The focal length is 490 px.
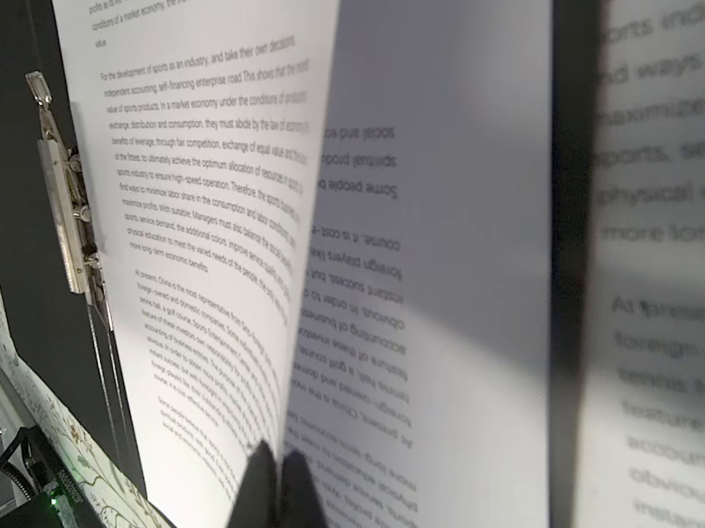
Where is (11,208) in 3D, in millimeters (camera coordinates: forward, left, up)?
(334, 258, 38)

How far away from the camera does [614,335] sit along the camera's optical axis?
0.330 ft

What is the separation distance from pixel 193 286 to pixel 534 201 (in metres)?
0.134

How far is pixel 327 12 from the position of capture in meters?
0.113

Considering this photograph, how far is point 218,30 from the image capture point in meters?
0.138

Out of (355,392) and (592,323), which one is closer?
(592,323)

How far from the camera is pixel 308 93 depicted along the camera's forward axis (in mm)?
124

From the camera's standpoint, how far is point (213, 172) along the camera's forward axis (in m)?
0.160

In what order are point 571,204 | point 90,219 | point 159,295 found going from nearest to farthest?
point 571,204
point 159,295
point 90,219

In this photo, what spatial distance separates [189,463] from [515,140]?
0.208 m

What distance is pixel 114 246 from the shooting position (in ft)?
0.740

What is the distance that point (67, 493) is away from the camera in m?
0.420

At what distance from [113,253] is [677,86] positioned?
8.86 inches

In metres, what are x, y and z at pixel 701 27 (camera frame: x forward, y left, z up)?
(0.078, -0.051, 0.034)

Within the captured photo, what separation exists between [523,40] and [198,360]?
167mm

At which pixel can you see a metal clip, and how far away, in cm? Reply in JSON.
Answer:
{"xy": [72, 208], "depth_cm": 21.5}

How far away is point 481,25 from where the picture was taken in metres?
0.094

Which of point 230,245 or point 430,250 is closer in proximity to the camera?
point 430,250
